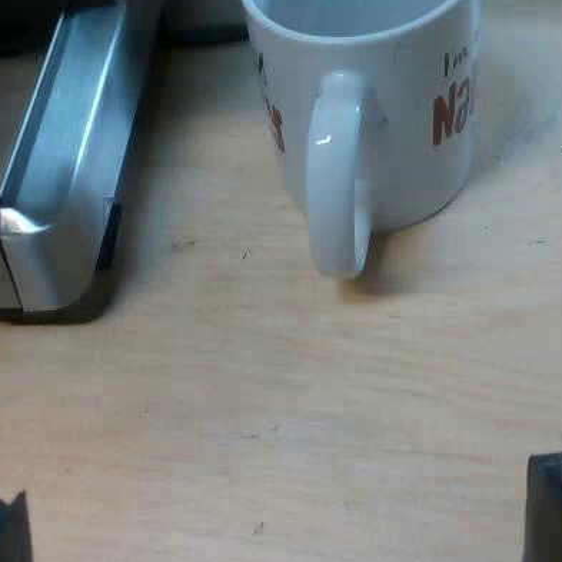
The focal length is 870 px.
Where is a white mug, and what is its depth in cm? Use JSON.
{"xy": [369, 99], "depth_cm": 28.9}
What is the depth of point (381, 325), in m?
0.330
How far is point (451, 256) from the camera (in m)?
0.342
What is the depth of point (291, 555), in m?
0.287
